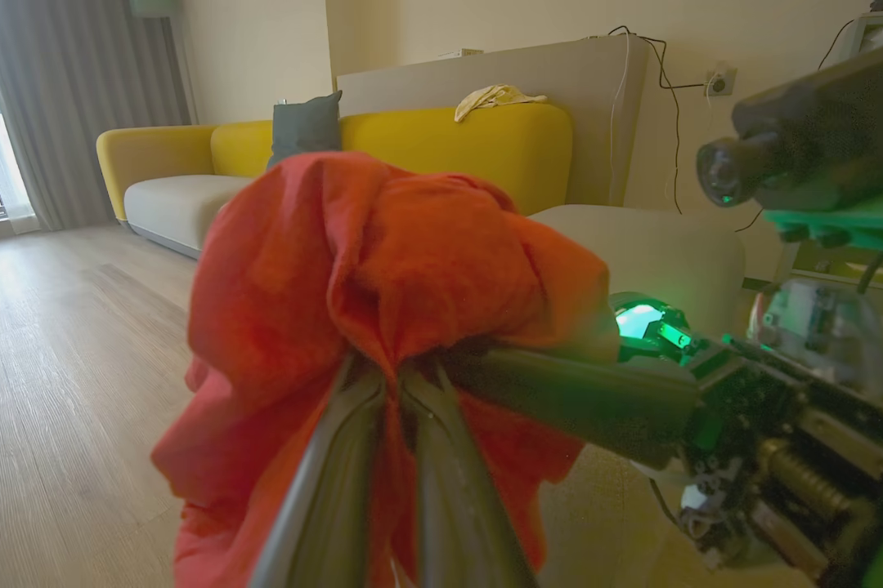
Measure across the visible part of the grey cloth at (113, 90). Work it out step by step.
True size ~ 117.8 cm
Opposite edges: (5, 120), (179, 73)
Apparent size = sqrt((179 - 5)**2 + (120 - 73)**2) = 180 px
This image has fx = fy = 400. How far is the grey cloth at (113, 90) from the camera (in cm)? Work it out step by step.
Distance from the camera = focal length * true size / apparent size = 400 * 117.8 / 180 = 261.8 cm
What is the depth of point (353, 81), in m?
2.033
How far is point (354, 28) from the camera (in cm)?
221.3
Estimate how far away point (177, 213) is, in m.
1.833
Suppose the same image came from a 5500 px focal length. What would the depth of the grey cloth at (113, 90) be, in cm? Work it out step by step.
Distance from the camera = focal length * true size / apparent size = 5500 * 117.8 / 180 = 3599.4 cm
